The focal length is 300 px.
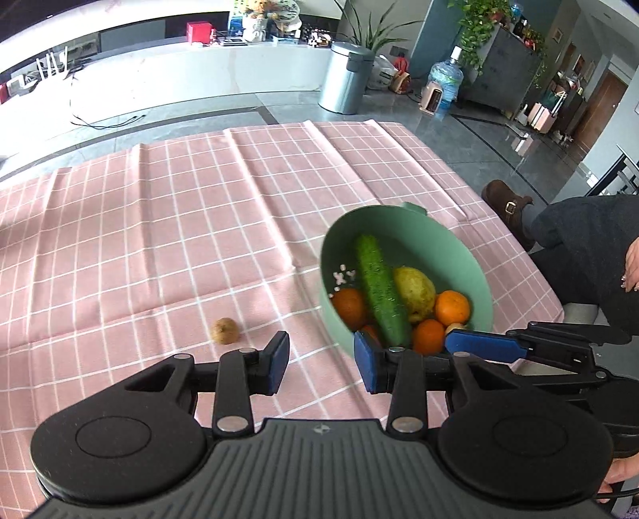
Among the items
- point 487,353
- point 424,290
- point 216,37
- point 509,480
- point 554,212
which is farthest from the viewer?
point 216,37

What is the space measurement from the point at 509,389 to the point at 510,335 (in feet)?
0.419

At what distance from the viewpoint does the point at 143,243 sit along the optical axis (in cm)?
32.1

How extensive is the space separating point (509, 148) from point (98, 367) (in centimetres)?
285.7

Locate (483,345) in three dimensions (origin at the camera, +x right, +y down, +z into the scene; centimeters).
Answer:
(11.1, 5.4, 17.7)

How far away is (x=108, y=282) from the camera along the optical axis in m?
0.282

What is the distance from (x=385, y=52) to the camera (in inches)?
72.98

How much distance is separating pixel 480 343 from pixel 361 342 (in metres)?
0.107

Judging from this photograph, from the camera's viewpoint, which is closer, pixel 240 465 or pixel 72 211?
pixel 240 465

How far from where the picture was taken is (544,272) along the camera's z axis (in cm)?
52.2

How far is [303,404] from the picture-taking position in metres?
0.263

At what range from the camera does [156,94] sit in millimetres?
1203

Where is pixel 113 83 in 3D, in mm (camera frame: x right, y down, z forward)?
(-1043, -922, 1006)

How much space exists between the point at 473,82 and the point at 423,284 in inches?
107.20

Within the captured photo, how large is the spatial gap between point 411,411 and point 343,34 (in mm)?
2076

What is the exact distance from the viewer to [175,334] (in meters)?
0.272

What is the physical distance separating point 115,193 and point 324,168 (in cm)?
34.3

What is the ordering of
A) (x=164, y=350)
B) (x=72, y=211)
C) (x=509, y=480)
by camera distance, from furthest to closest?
1. (x=72, y=211)
2. (x=164, y=350)
3. (x=509, y=480)

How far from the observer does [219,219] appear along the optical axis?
371mm

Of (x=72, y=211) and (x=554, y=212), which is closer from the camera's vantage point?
(x=72, y=211)

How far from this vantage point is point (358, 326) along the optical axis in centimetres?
29.5

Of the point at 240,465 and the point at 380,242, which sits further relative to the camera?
the point at 380,242

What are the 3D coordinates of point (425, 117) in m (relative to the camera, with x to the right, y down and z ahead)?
(0.750, -1.064, 1.850)
